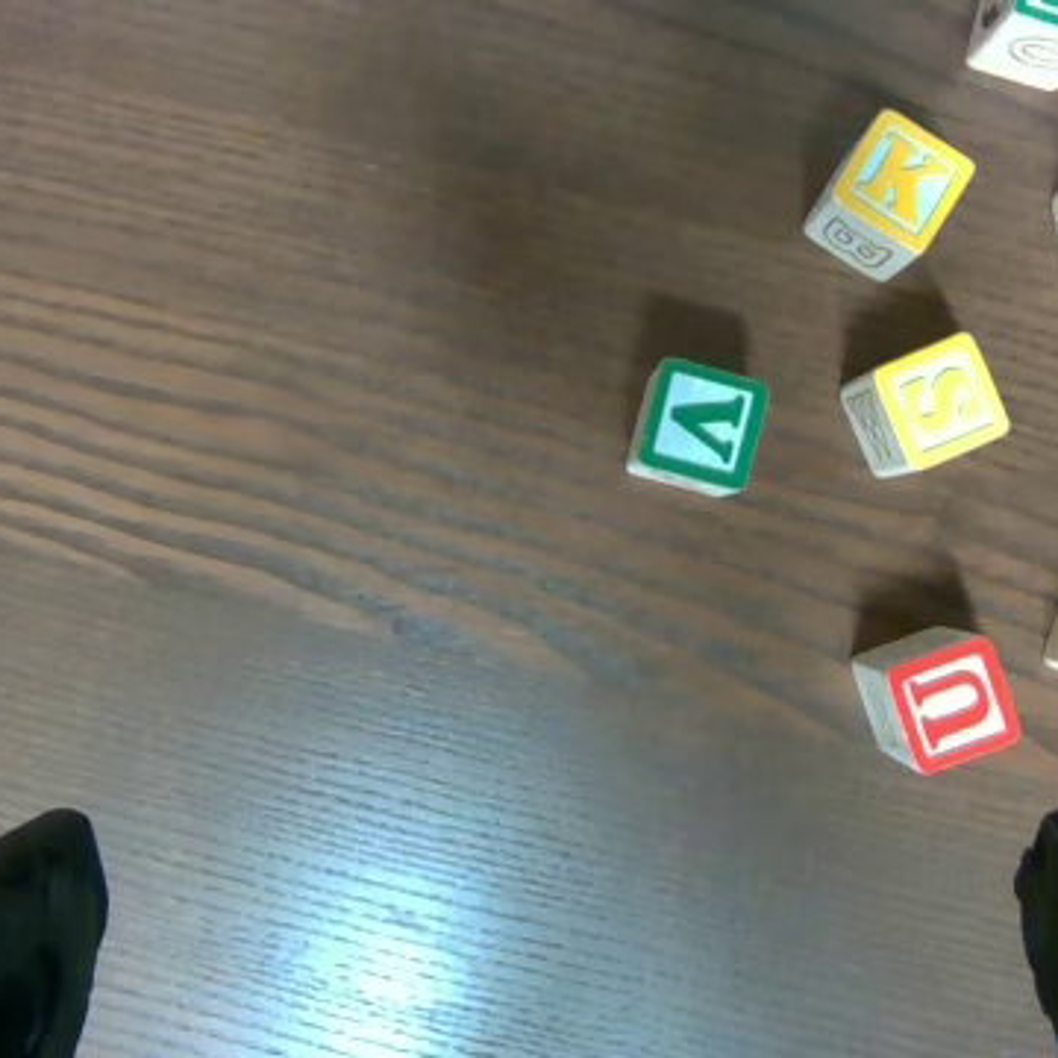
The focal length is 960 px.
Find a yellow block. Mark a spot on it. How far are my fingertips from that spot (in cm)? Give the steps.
Where the fingertips would meet: at (544, 870), depth ≈ 9.5 cm
Yellow block: at (903, 180), depth ≈ 26.0 cm
Forward = object depth - fingertip depth = 26.0 - 9.5 = 16.5 cm
Right of the fingertips ≈ 9.7 cm
Down from the fingertips ≈ -13.0 cm
Straight-line distance = sqrt(forward^2 + right^2 + down^2) = sqrt(16.5^2 + 9.7^2 + (-13.0)^2) = 23.1 cm
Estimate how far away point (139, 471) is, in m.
0.284
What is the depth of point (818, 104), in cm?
29.1
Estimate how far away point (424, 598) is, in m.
0.285
